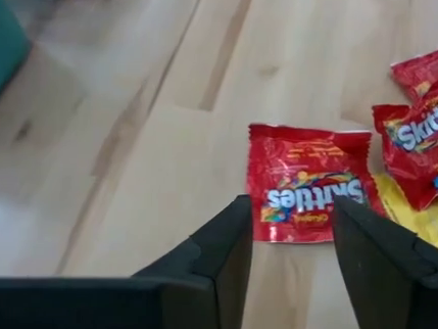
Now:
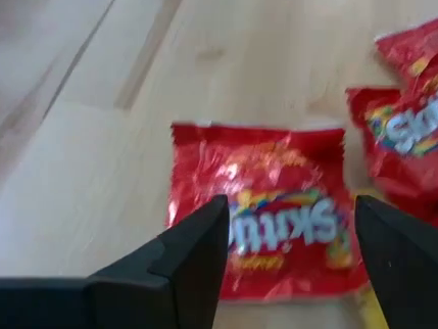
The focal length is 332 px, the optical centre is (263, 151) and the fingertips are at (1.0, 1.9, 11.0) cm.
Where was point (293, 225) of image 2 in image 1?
[335, 194]
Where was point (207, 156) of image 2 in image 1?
[275, 148]
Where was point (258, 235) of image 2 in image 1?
[312, 200]
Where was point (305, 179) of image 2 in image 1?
[344, 165]
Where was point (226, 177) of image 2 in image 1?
[289, 162]
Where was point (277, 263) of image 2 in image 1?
[324, 217]
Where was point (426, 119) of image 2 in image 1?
[425, 127]
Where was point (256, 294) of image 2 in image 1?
[309, 238]
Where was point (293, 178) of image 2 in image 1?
[336, 164]
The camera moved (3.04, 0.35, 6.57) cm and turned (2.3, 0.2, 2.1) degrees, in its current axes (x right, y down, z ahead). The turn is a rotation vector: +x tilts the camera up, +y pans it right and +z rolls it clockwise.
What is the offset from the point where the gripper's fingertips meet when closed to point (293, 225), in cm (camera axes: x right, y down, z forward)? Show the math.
Match in image 1: (335, 194)
Lens distortion: small
Corrected for the turn = (335, 194) rotated by (-2.3, -0.2, -2.1) degrees = (336, 205)
Shift in x = 336 - 293 = 43 px
Pixels from centre = 336 - 263 = 73 px
Depth = (focal length * move right - pixels from centre * move ahead) / shift = (332 * 3.04 - 73 * 6.57) / 43 = (1009.28 - 479.61) / 43 = 529.67 / 43 = 12.3 cm
Right of the camera = (x - centre x) * depth / focal length = (293 - 263) * 12.3 / 332 = 1.1 cm
Down from the camera = (y - centre y) * depth / focal length = (225 - 151) * 12.3 / 332 = 2.7 cm
Offset = (right, down, depth) - fingertips = (1.1, 2.7, 12.3) - (1.0, 1.9, 11.0) = (0.1, 0.8, 1.3) cm
Would closing now pinch that exact spot? maybe
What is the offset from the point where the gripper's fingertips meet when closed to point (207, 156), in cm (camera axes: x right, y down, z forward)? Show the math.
Match in image 1: (275, 148)
Lens distortion: small
Corrected for the turn = (275, 148) rotated by (-2.3, -0.2, -2.1) degrees = (274, 161)
Shift in x = 274 - 207 = 67 px
Pixels from centre = 274 - 263 = 11 px
Depth = (focal length * move right - pixels from centre * move ahead) / shift = (332 * 3.04 - 11 * 6.57) / 67 = (1009.28 - 72.27) / 67 = 937.01 / 67 = 14.0 cm
Right of the camera = (x - centre x) * depth / focal length = (207 - 263) * 14.0 / 332 = -2.4 cm
Down from the camera = (y - centre y) * depth / focal length = (156 - 151) * 14.0 / 332 = 0.2 cm
Offset = (right, down, depth) - fingertips = (-2.4, 0.2, 14.0) - (1.0, 1.9, 11.0) = (-3.4, -1.7, 3.0) cm
Would closing now pinch that exact spot? no
